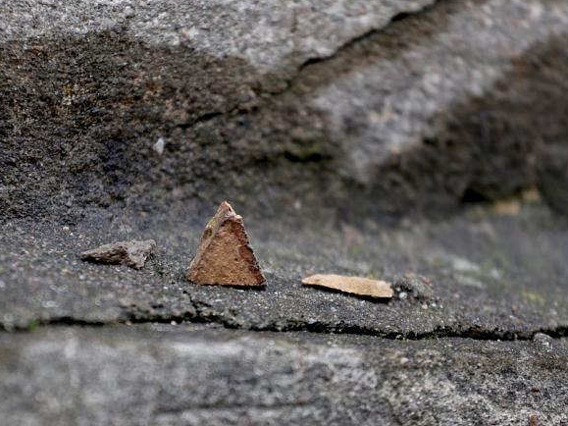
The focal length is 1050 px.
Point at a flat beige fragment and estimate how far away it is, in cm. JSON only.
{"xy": [351, 285], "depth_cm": 28.6}
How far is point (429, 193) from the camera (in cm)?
34.6
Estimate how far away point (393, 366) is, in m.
0.258
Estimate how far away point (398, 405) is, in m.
0.257
